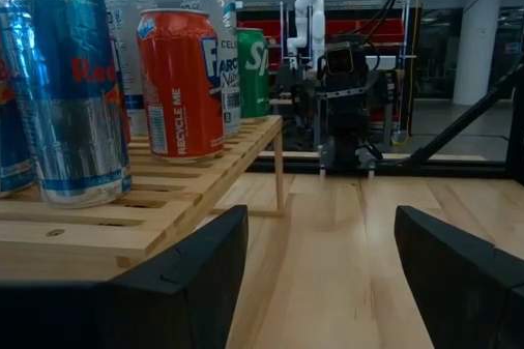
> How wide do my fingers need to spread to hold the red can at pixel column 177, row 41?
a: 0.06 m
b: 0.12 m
a
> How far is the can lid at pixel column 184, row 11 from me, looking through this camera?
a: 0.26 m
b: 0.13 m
a
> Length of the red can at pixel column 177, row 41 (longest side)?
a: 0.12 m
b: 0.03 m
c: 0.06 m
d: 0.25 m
a
